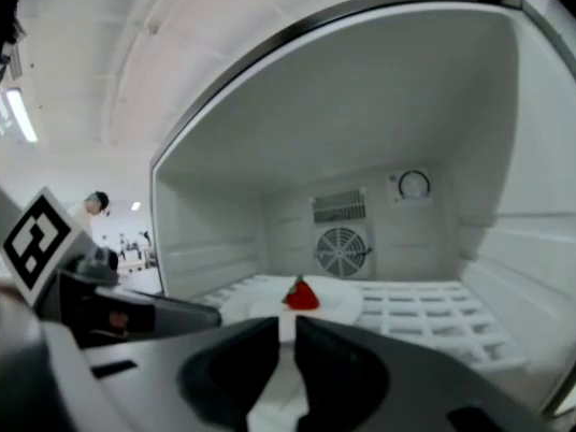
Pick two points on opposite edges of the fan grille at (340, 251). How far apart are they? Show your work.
Physical span ~ 8.2 cm
Edges: (318, 240), (363, 262)
Span in the image = sqrt((363 - 318)**2 + (262 - 240)**2) = 50 px
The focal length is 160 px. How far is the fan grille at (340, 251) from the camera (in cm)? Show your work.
Distance from the camera = focal length * physical span / span in the image = 160 * 8.2 / 50 = 26.2 cm
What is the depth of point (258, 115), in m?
0.114
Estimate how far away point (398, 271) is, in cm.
21.2
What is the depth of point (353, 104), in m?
0.101
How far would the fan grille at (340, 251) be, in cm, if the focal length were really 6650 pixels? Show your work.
Distance from the camera = focal length * physical span / span in the image = 6650 * 8.2 / 50 = 1090.6 cm
